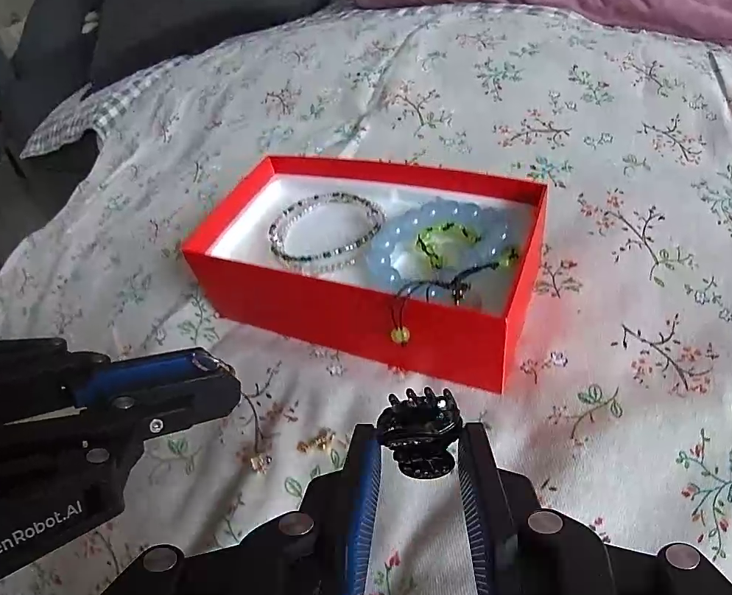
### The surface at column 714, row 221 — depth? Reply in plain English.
The z-distance from the camera to the surface at column 714, row 221 is 22.6 cm.

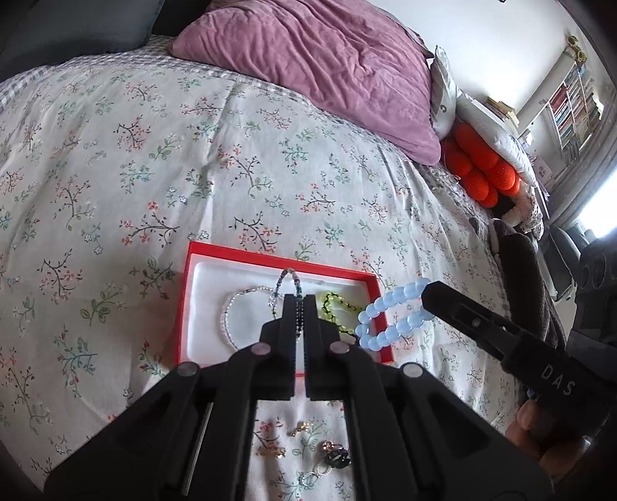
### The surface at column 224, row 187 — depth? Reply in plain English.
The z-distance from the camera to the surface at column 224, row 187 is 26.2 cm.

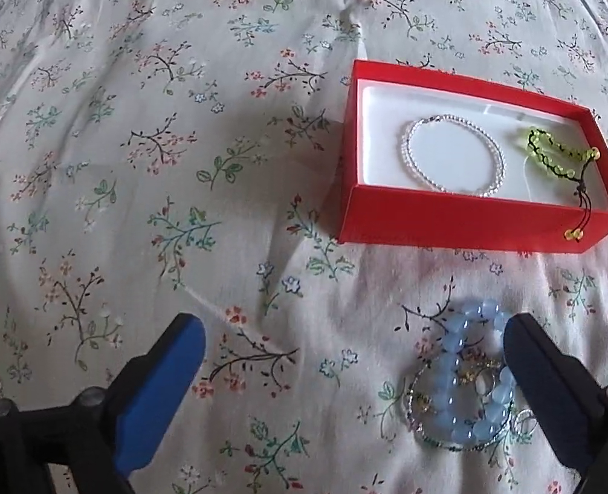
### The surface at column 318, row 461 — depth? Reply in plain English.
The z-distance from the camera to the surface at column 318, row 461 is 15.9 cm.

